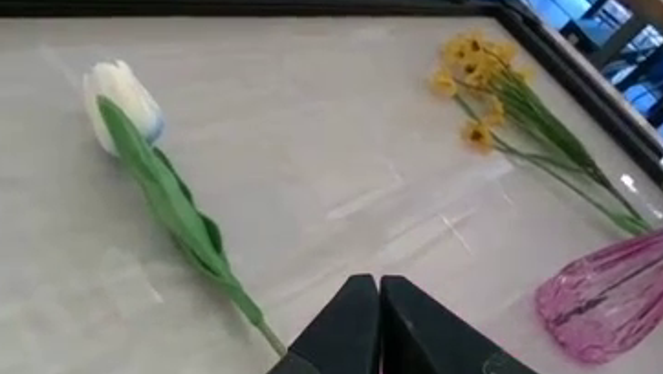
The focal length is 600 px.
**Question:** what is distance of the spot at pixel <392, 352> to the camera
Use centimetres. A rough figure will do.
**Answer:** 9 cm

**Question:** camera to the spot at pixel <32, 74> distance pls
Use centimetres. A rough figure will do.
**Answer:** 31 cm

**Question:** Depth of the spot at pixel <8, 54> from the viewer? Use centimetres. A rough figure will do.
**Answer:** 31 cm

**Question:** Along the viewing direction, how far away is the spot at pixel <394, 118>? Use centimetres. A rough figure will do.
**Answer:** 48 cm

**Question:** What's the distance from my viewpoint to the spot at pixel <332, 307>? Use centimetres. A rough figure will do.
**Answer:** 9 cm

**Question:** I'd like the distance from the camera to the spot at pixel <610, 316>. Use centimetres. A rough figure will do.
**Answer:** 38 cm

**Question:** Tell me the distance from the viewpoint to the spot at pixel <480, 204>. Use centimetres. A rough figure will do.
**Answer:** 47 cm

